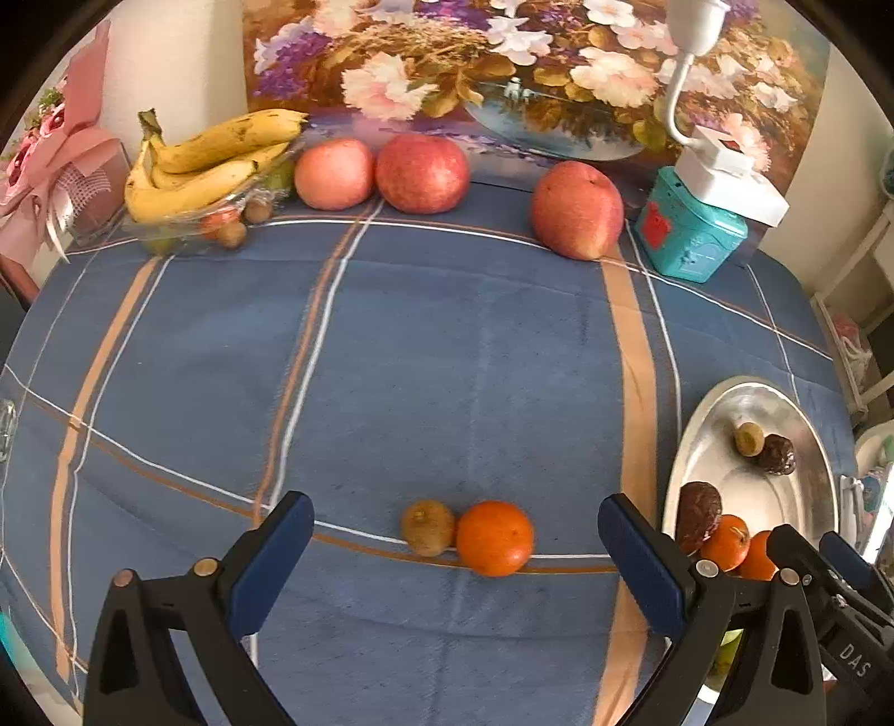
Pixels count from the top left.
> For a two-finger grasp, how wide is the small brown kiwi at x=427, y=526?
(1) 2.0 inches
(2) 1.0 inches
2
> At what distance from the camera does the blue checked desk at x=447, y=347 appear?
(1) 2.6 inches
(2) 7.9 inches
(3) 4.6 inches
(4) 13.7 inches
2
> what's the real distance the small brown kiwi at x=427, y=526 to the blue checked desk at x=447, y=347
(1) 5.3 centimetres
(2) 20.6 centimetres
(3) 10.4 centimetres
3
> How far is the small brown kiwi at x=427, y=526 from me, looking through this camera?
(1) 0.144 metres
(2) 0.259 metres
1
